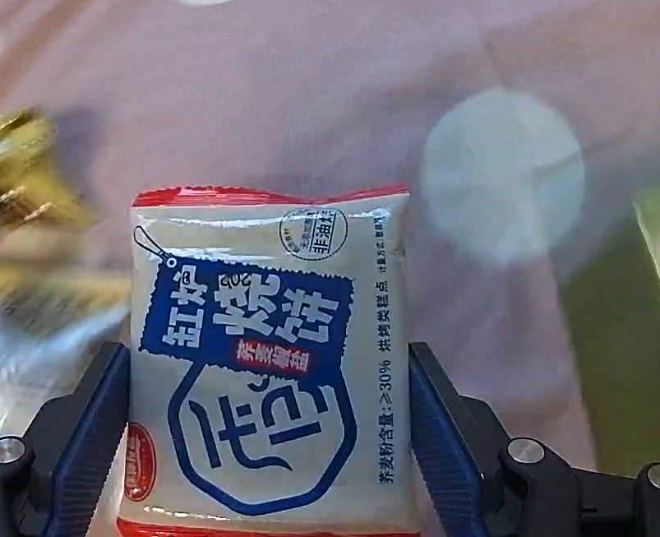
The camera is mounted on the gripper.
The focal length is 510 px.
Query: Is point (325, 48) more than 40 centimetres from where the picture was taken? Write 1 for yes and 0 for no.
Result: 0
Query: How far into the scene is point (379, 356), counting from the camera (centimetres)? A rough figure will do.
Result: 10 centimetres
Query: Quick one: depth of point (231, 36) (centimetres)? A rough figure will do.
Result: 22 centimetres
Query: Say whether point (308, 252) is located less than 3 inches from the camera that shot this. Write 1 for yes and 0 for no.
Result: 0
